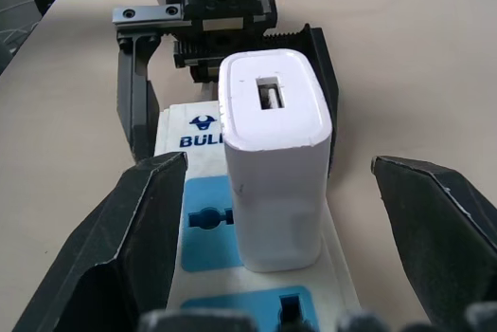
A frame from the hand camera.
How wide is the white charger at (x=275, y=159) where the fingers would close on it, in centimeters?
2cm

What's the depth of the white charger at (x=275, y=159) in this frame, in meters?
0.08m

